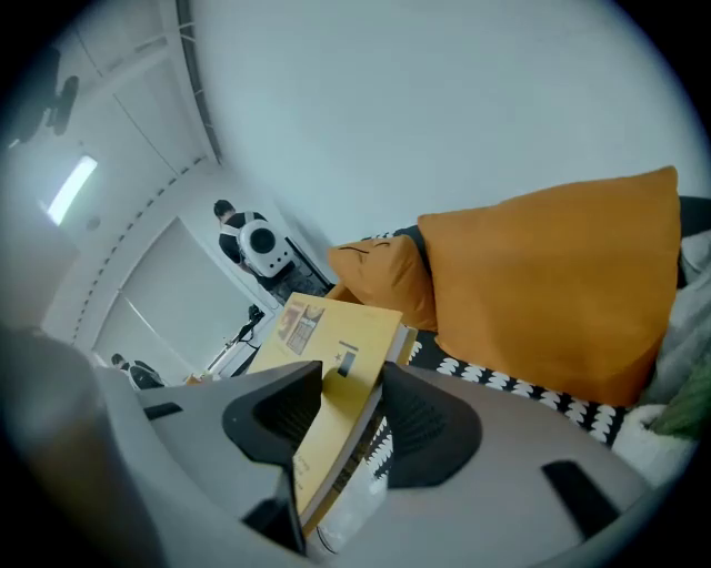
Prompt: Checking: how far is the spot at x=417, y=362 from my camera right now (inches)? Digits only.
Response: 17.3

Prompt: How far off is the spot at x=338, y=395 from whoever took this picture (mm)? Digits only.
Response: 101

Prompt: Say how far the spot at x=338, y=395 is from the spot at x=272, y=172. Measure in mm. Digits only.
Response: 1259

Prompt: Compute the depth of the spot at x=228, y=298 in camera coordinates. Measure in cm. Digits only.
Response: 219.5

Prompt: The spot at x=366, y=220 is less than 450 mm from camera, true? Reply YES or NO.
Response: NO.

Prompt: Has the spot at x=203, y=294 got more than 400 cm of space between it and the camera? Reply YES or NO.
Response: NO.

